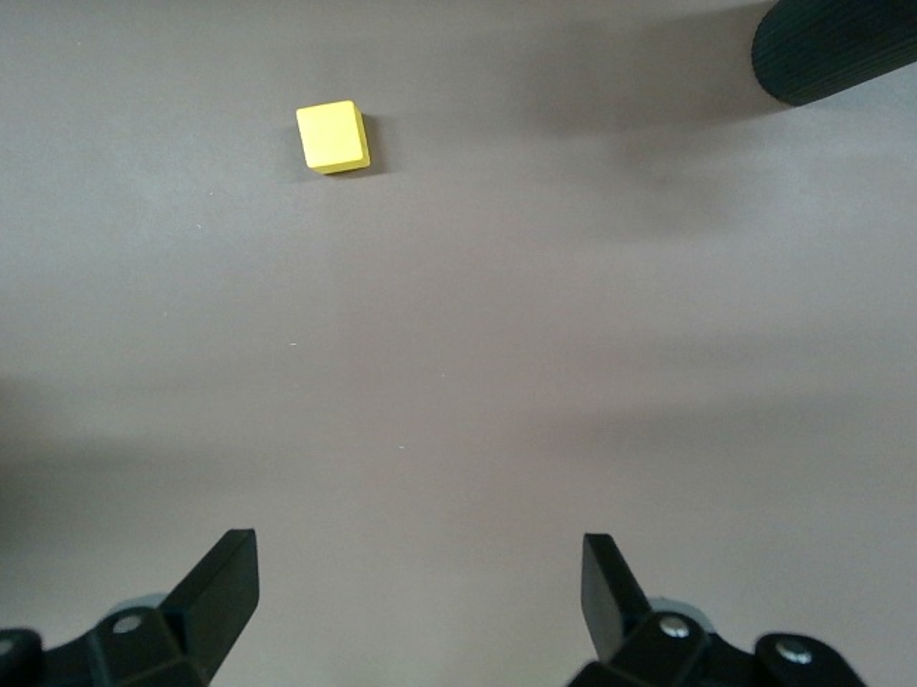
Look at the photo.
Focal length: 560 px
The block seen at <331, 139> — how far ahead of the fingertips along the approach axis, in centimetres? Close to 33.4 centimetres.
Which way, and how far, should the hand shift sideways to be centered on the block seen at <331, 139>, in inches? Probably 3.8 inches to the left.
